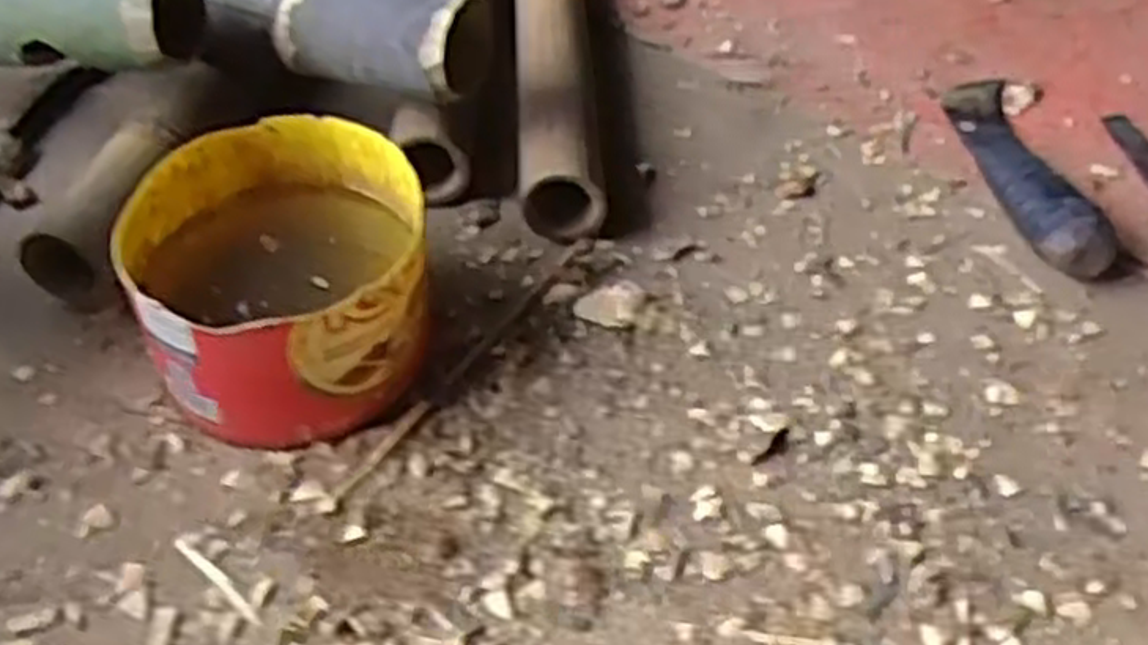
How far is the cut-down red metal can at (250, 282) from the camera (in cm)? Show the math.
Edges: (275, 115), (273, 448)
Real size ~ 18.0 cm
Size in the image = sqrt((275 - 273)**2 + (448 - 115)**2) = 333 px
Focal length ~ 1170 px
Depth = focal length * real size / size in the image = 1170 * 18.0 / 333 = 63.2 cm
